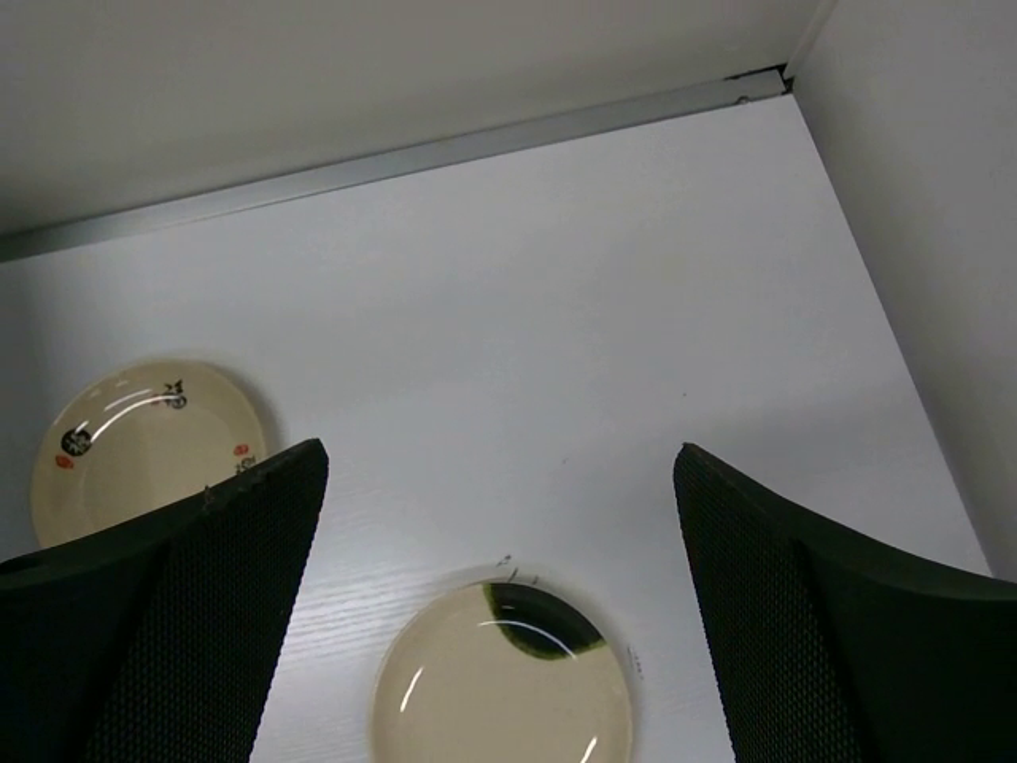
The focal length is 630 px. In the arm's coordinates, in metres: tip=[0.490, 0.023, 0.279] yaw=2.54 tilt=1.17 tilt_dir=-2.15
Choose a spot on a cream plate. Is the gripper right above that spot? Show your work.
Cream plate: pixel (501, 692)
Where the gripper would land: (528, 525)
Offset right in the image ~ -0.016 m
Offset up in the image ~ -0.097 m
Image right, in the arm's axes = (cos(yaw), sin(yaw)) = (cos(2.54), sin(2.54)) = (-0.824, 0.566)
Image up, in the arm's axes = (-sin(yaw), cos(yaw)) = (-0.566, -0.824)
Move = offset right * image right + offset up * image up = -0.016 * (-0.824, 0.566) + (-0.097) * (-0.566, -0.824) = (0.068, 0.071) m
New position = tip + move = (0.490, 0.023) + (0.068, 0.071) = (0.558, 0.094) m
Distance to move = sqrt(0.068**2 + 0.071**2) = 0.098 m
Lined up (within 0.02 m)? 0.098 >= 0.02, so no
